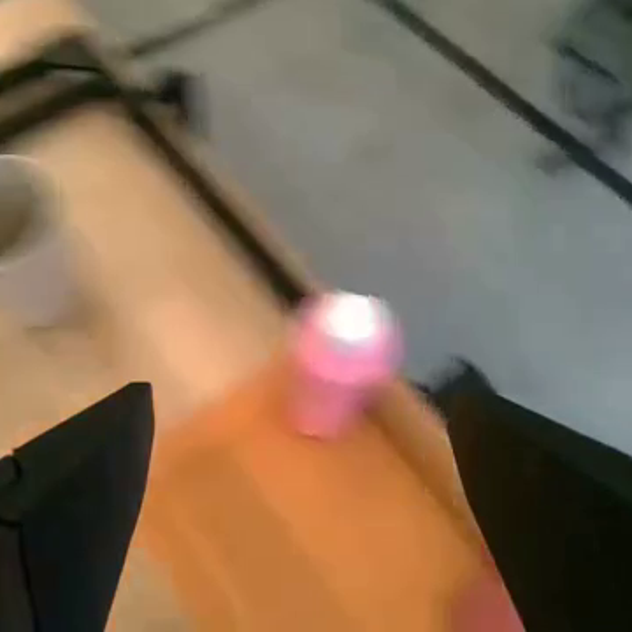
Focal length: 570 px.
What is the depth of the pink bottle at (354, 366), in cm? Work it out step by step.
Physical size ~ 5.3 cm
Edges: (297, 366), (395, 366)
Apparent size = 395 - 297 = 98 px
Depth = focal length * physical size / apparent size = 570 * 5.3 / 98 = 30.8 cm
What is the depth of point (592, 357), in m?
1.35
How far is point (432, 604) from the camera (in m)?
0.37
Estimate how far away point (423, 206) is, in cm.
152.2
